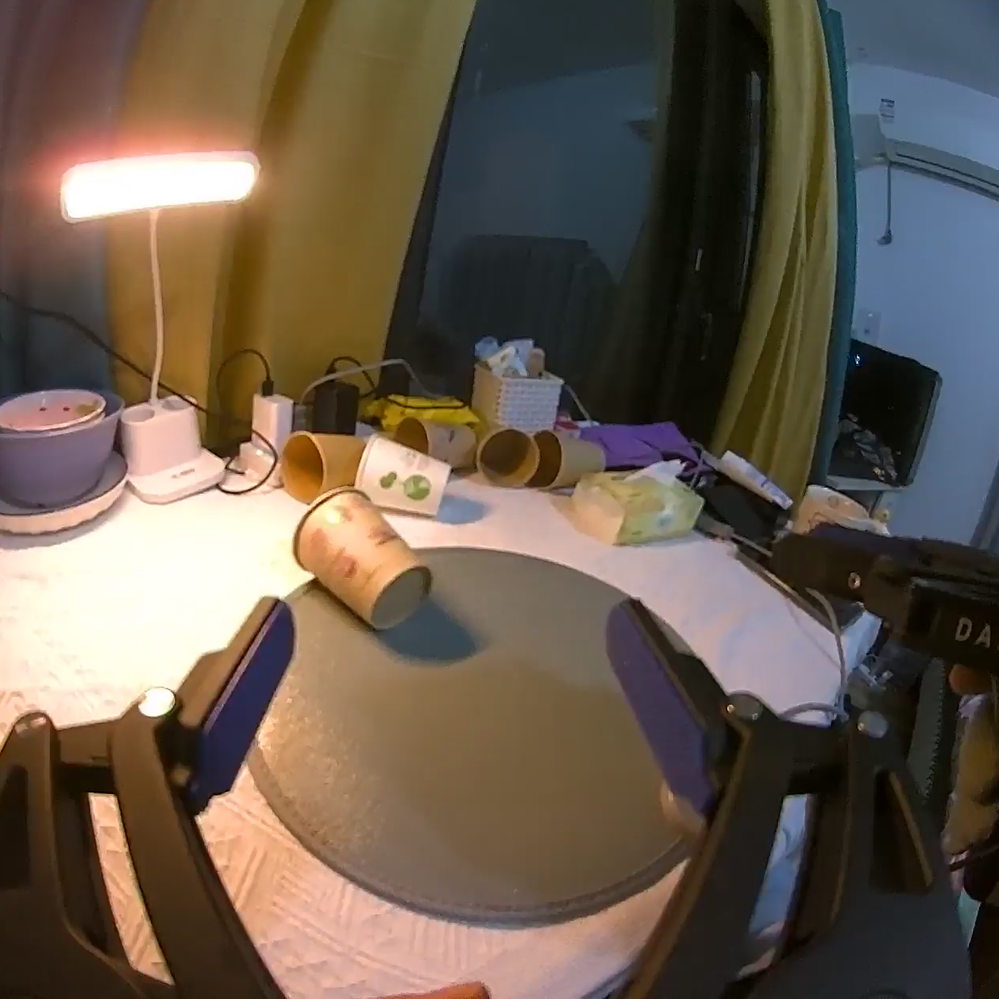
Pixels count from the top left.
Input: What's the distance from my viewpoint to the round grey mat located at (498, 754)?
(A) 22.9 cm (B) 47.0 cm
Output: A
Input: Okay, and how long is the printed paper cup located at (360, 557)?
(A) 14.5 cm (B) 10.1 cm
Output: B
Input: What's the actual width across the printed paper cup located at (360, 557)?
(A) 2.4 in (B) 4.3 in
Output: A
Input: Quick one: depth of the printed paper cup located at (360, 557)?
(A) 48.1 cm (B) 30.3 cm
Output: B
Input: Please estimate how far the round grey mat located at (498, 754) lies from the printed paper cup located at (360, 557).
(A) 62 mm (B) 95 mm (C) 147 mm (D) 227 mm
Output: C
